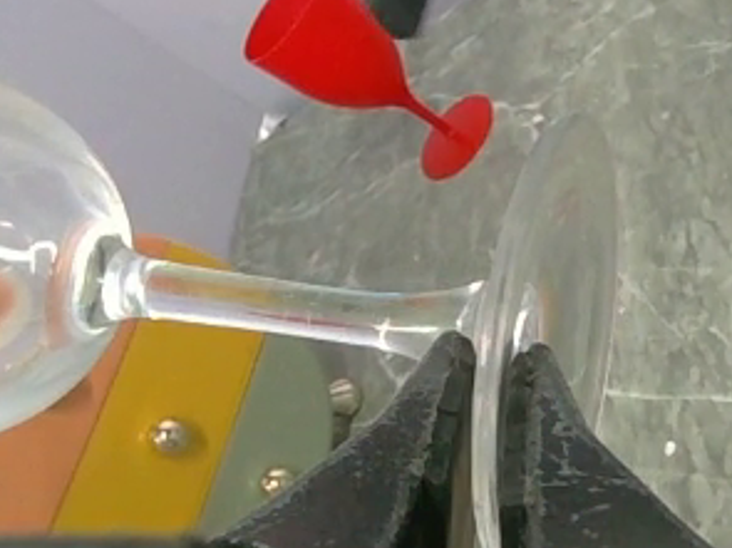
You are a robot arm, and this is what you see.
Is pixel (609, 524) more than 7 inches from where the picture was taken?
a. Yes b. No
b
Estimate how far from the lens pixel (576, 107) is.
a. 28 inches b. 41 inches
a
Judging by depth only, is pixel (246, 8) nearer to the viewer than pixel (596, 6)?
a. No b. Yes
a
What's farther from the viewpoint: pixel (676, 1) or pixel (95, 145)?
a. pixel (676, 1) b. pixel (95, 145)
b
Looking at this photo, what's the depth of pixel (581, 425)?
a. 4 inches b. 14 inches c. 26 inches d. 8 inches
a
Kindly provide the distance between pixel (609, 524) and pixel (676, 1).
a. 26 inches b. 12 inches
a
